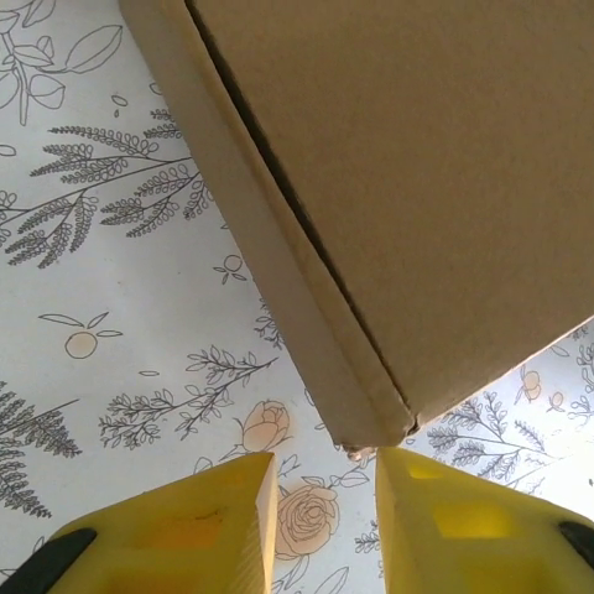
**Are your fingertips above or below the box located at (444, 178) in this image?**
Below.

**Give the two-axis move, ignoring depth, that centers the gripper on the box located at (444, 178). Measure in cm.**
Right by 2.7cm and up by 4.8cm.

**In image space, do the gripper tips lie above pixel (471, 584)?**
Yes.

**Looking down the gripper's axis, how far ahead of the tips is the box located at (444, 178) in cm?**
4.1cm.

